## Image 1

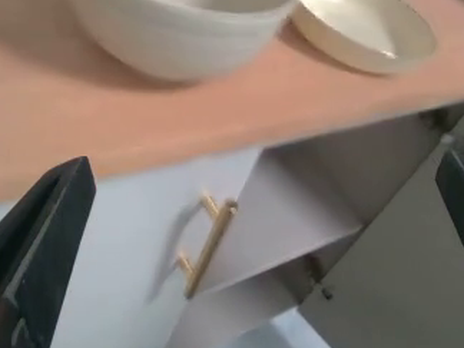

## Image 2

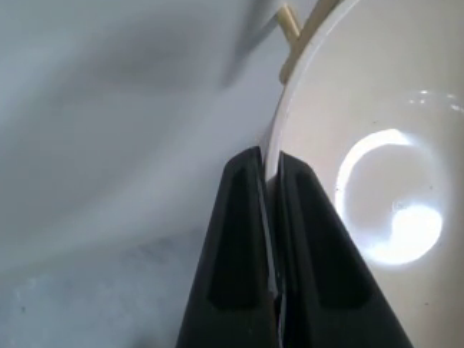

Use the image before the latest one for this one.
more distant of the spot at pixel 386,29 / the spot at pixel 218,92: spot at pixel 386,29
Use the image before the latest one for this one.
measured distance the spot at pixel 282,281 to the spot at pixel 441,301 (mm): 366
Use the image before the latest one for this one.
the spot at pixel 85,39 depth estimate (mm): 303
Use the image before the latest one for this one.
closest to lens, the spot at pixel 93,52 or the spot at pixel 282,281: spot at pixel 93,52
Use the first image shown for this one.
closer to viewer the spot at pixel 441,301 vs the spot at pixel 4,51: spot at pixel 4,51
